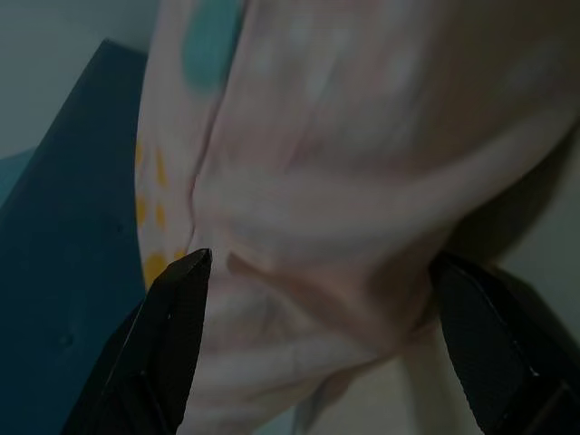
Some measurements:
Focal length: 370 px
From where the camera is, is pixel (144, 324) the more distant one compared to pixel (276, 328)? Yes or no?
No.
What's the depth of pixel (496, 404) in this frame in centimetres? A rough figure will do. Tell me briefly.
Roughly 8 cm from the viewpoint.
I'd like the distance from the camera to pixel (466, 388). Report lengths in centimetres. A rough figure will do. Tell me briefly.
I'd say 9 cm.
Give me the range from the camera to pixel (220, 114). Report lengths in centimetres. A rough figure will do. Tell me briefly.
Close to 9 cm.
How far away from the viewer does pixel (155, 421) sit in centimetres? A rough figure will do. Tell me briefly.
Maybe 8 cm.
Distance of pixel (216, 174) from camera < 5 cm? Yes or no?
No.
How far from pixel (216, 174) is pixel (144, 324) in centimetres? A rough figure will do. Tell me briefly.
That's roughly 5 cm.
